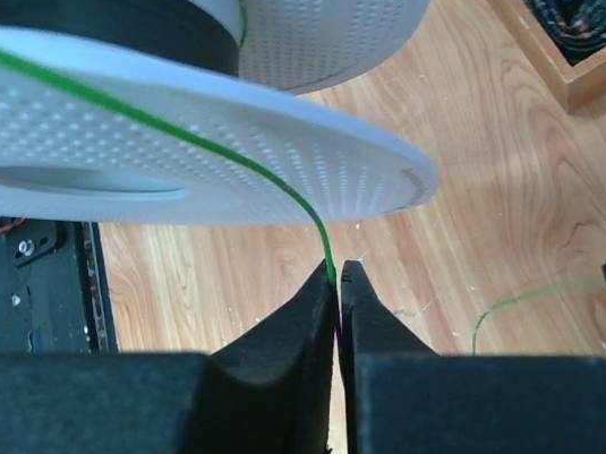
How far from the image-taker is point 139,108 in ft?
0.23

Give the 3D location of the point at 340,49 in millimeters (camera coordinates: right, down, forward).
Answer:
(14, -66, 179)

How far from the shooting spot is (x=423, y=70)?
33.1cm

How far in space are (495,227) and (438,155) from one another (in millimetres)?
61

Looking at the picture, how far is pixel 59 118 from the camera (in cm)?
7.3

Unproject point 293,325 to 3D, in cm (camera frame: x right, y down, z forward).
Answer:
(-0.1, 1.9, 9.5)

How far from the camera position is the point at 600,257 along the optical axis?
260mm

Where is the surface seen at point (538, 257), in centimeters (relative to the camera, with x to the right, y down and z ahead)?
(14.1, 1.8, 27.7)

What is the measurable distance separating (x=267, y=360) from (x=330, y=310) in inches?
1.38

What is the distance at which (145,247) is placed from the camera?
435 mm

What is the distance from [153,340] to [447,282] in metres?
0.25

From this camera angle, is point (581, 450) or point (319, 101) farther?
point (319, 101)

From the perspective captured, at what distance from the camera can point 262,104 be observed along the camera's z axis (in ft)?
0.22

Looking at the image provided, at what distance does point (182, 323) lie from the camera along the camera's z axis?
0.40 m

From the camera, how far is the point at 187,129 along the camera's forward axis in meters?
0.08

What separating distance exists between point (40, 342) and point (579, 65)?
489 mm

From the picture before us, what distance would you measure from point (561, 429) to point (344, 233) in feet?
1.03

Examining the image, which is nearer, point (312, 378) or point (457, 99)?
point (312, 378)

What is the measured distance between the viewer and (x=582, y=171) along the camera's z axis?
0.27 meters

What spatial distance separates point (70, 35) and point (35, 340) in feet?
1.44

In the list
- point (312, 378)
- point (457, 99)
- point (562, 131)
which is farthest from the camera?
point (457, 99)

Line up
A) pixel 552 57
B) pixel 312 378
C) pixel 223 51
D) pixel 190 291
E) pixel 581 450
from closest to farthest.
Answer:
1. pixel 581 450
2. pixel 312 378
3. pixel 223 51
4. pixel 552 57
5. pixel 190 291

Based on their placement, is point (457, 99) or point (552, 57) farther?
point (457, 99)
